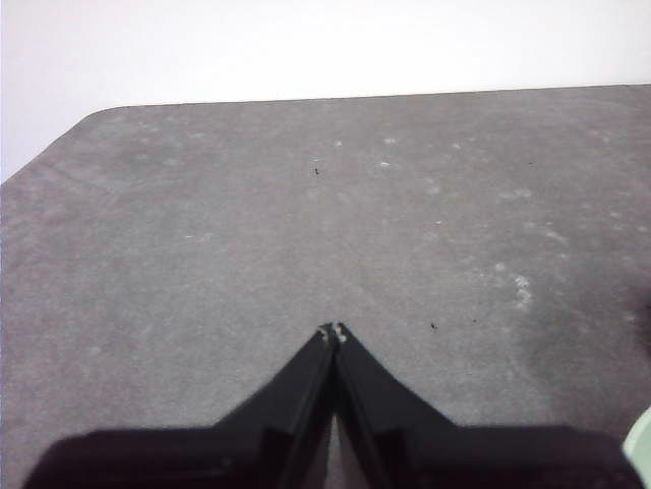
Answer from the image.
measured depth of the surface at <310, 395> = 9.0 cm.
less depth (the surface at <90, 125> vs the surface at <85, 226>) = The surface at <85, 226>.
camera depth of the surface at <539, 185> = 46.4 cm.
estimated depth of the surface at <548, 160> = 51.5 cm.
